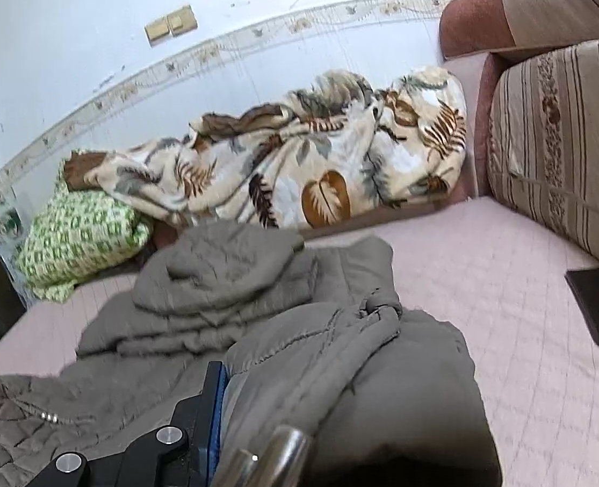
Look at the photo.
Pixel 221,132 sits 85.0cm from the camera.
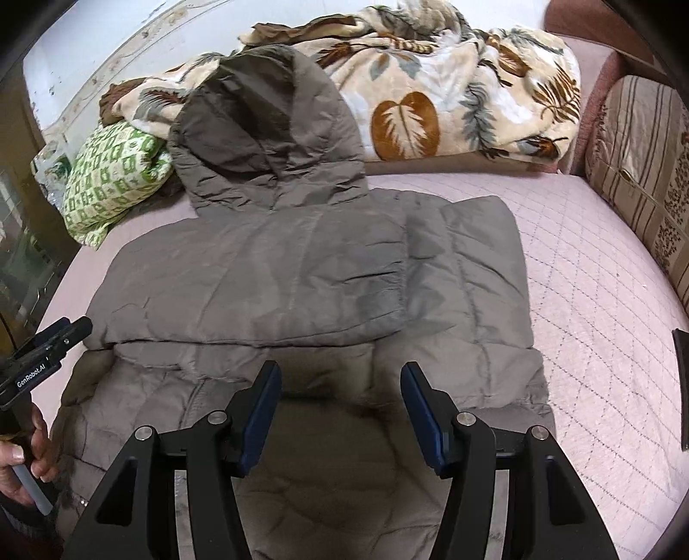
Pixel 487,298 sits 15.8cm from the camera.
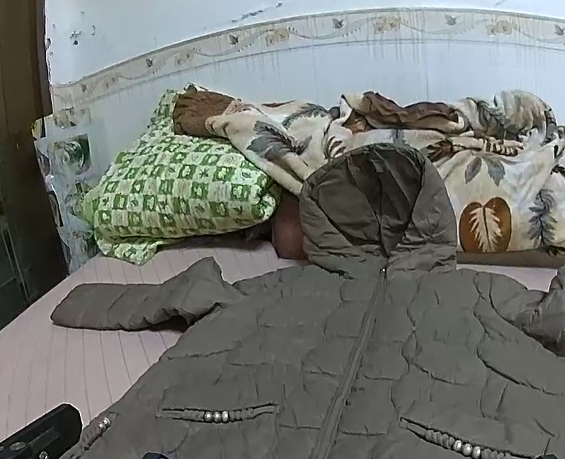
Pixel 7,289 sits 113.3cm from the camera.
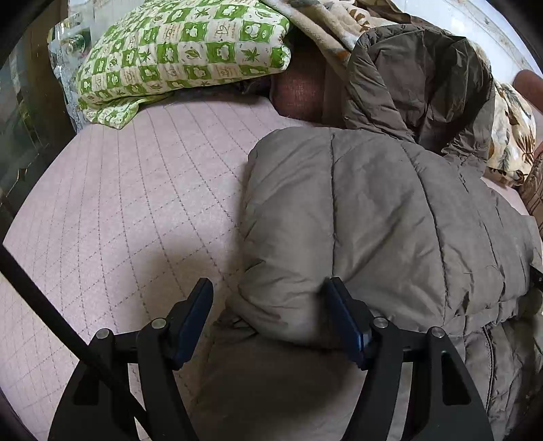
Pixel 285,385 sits 8.6cm from the camera.
